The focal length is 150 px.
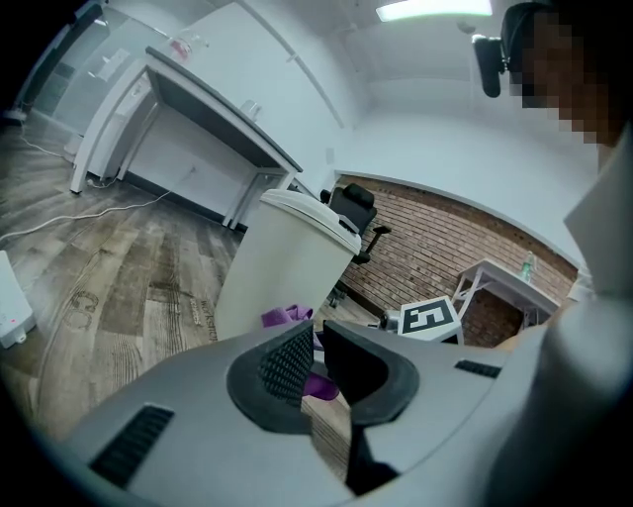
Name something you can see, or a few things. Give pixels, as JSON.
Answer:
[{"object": "cloth", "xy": [288, 318]}, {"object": "desk", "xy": [199, 114]}]

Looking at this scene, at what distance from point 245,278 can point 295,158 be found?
1844 millimetres

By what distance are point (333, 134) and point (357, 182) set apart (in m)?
0.846

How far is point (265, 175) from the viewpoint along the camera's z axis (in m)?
1.488

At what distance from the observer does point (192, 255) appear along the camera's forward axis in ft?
1.897

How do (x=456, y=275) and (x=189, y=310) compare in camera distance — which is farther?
(x=456, y=275)

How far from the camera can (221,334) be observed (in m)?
0.301

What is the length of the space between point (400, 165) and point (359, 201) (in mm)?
714

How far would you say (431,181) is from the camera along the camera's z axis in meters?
1.273

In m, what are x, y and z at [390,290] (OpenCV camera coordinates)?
(0.713, 0.419, 1.355)

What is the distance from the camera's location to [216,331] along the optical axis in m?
0.327

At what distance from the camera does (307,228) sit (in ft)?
0.788

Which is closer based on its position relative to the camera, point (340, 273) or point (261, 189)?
point (340, 273)

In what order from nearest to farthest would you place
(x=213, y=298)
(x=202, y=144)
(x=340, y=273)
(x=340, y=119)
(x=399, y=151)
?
(x=340, y=273)
(x=213, y=298)
(x=202, y=144)
(x=399, y=151)
(x=340, y=119)

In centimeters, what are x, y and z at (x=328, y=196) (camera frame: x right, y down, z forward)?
(9.0, -40.0, 113.5)

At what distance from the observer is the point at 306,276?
26.5cm

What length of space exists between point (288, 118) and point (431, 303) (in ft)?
6.761

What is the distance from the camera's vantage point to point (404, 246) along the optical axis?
1.405 m
